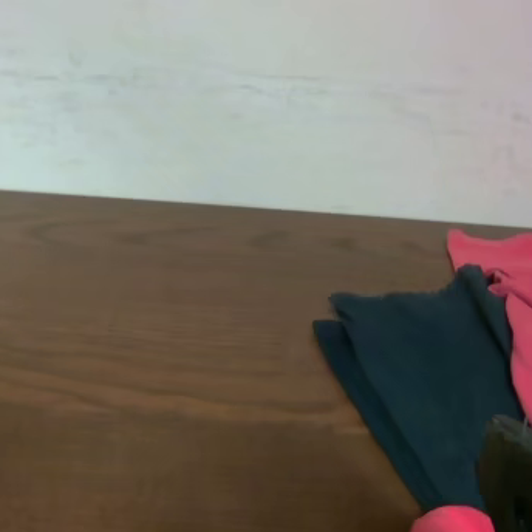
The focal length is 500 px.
1. Would the gripper have to move left or right to meet the navy cloth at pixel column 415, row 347?
a) left
b) right
b) right
